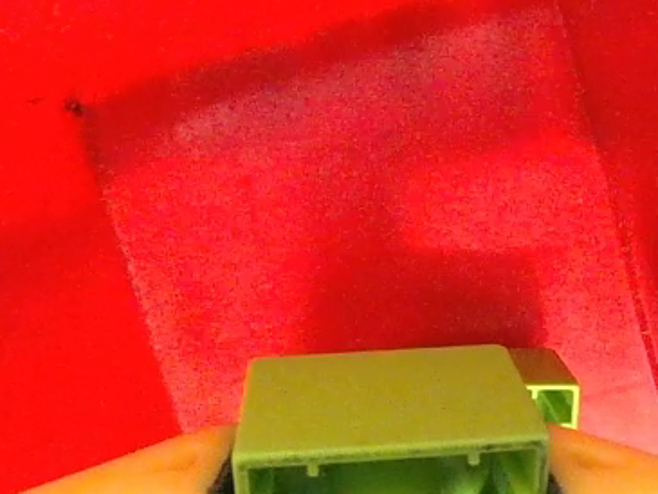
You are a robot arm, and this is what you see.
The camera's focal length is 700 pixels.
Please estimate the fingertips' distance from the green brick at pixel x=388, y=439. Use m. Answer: Close to 0.02 m.
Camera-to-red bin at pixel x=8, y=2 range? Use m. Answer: It's 0.07 m away.
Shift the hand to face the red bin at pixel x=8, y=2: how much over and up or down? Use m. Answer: Shift 0.04 m left and 0.06 m up.
